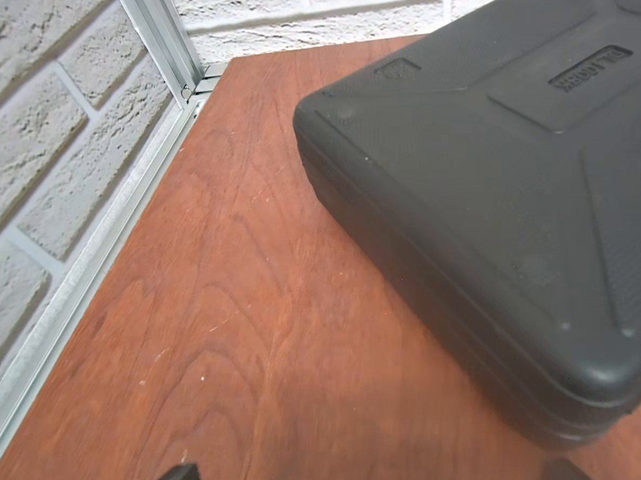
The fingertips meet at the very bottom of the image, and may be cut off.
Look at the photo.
the black tool case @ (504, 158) vert. offset from the gripper's centerline, wrist cam:
5.8 centimetres up
jaw tips to the black tool case forward along the tool axis:
8.5 centimetres
the black tool case left or right of hand:
right
